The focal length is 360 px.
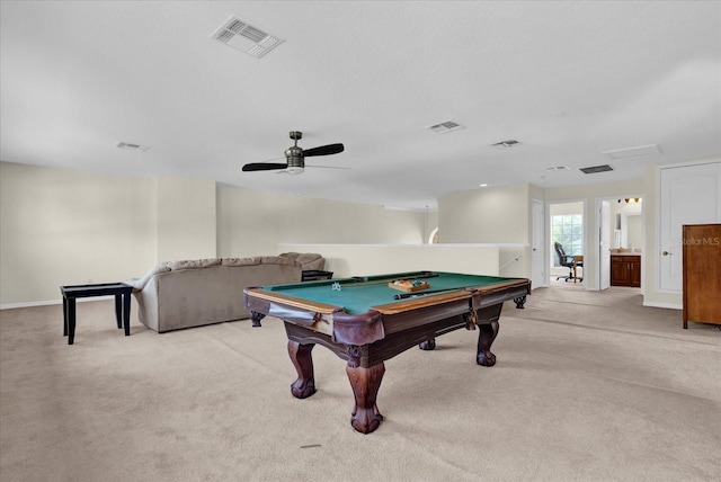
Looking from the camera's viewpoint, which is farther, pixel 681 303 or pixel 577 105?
pixel 681 303

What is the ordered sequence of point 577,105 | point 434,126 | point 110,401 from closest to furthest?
point 110,401, point 577,105, point 434,126

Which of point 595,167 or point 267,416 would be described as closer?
point 267,416

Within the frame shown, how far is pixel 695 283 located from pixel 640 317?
0.86 meters

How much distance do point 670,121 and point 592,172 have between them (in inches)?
110

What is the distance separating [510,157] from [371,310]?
4.52 metres

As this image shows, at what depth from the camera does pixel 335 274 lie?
7.29 meters

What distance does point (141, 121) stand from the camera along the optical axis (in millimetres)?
3828

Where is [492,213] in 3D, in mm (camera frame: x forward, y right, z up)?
(8180, 3006, 627)

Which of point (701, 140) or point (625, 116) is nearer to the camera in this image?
point (625, 116)

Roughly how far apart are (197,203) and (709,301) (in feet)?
26.0

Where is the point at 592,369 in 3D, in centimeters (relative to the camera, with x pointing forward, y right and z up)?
(288, 185, -103)

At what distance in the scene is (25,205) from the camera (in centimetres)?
580

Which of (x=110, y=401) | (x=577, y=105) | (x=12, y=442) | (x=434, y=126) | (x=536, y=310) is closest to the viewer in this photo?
(x=12, y=442)

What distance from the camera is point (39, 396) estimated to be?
94.4 inches

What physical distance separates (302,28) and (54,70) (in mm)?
2036

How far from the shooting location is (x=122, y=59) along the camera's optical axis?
257 cm

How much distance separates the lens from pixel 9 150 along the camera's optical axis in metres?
4.98

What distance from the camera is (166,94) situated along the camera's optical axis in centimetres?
316

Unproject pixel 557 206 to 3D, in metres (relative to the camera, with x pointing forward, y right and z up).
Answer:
(11.03, 6.02, 1.05)

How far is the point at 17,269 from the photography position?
575cm

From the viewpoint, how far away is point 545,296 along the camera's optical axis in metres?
6.70

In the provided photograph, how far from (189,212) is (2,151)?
105 inches
